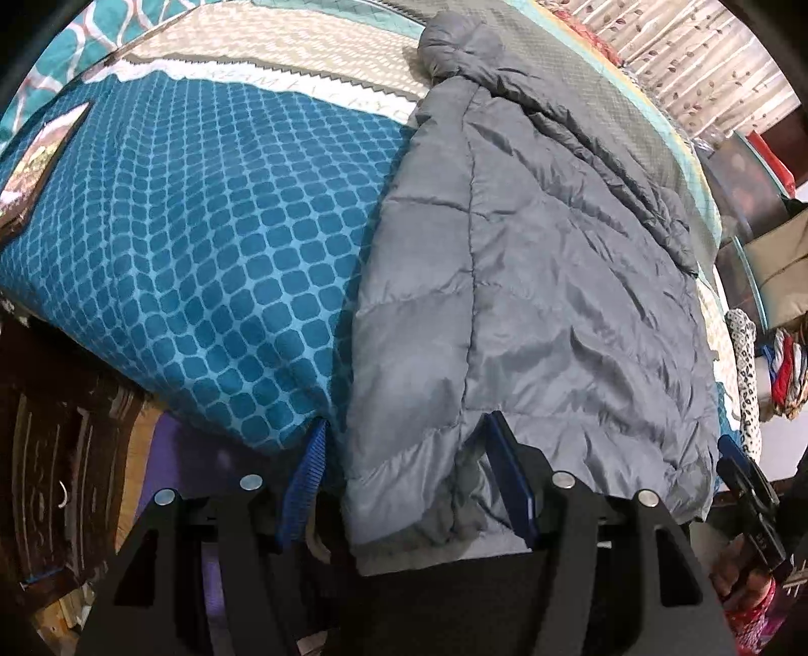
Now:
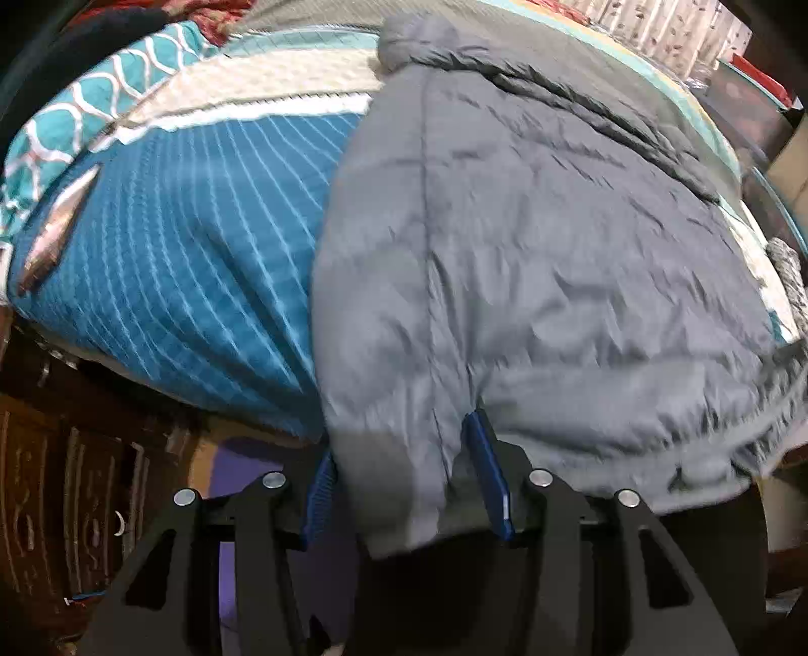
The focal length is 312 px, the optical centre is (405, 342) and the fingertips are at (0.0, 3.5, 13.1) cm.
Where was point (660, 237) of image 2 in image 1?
[642, 311]
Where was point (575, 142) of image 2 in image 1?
[593, 203]
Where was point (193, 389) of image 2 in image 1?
[175, 401]
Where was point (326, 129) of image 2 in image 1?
[357, 129]
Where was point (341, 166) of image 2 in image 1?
[389, 193]
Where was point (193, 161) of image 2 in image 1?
[201, 128]
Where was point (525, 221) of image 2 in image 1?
[552, 287]
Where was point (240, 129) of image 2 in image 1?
[259, 100]
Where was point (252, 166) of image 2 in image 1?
[272, 155]
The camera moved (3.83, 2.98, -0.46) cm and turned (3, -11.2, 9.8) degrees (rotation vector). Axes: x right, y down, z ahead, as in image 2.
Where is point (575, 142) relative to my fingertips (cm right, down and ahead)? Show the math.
In image 1: (593, 203)
Lens distortion: too large to triangulate
Estimated depth ~ 20.0 cm
Right of the camera ~ 14.9 cm
Down from the camera ~ -17.4 cm
From the fingertips = (right, down, depth) - fingertips = (14.9, -17.4, 20.0) - (0.0, 3.5, 13.1) = (14.9, -20.9, 6.9) cm
Between the fingers? no
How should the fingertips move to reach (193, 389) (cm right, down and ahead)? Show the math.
In image 1: (175, 401)
Lens distortion: noticeable, but triangulation still works here
Corrected for the turn = (175, 401) rotated by (-3, 11.2, -9.8) degrees = (269, 441)
Shift in x = 269 - 193 = 76 px
Pixels from centre = 269 - 405 = -136 px
Depth = (focal length * move right - pixels from centre * move ahead) / shift = (312 * 3.83 - (-136) * (-0.46)) / 76 = (1194.96 - 62.56) / 76 = 1132.4 / 76 = 14.9 cm
Right of the camera ~ -12.3 cm
Down from the camera ~ 2.8 cm
From the fingertips = (right, down, depth) - fingertips = (-12.3, 2.8, 14.9) - (0.0, 3.5, 13.1) = (-12.3, -0.7, 1.8) cm
Between the fingers? no
